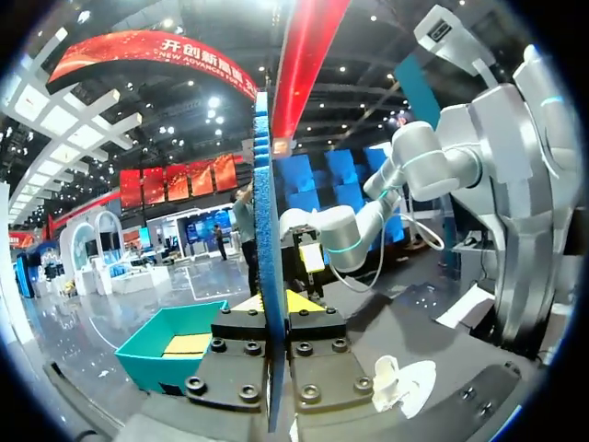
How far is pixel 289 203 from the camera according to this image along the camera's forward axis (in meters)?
2.291

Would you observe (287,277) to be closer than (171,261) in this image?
Yes

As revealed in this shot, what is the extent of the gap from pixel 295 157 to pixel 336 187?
0.624 metres

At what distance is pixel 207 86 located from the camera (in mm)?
3822

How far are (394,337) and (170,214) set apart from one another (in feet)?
24.212

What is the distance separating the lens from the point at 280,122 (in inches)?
217.66

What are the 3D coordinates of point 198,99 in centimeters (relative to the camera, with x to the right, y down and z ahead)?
(-241.7, -327.3, 420.0)

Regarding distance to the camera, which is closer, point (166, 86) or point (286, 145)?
point (166, 86)

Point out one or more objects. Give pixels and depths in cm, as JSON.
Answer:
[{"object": "insole", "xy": [268, 231], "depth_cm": 6.8}]

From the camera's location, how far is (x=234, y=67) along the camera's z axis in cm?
353.0

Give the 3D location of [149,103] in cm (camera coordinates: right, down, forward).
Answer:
(-374.4, -316.7, 361.5)

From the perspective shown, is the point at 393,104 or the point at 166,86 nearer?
the point at 166,86

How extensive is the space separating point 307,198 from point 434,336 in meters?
2.074

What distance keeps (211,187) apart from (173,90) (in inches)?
146.66

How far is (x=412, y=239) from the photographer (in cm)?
353.5

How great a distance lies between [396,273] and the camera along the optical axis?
8.287 ft

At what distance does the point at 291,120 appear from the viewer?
5.449 m

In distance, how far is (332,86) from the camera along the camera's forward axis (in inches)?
189.32
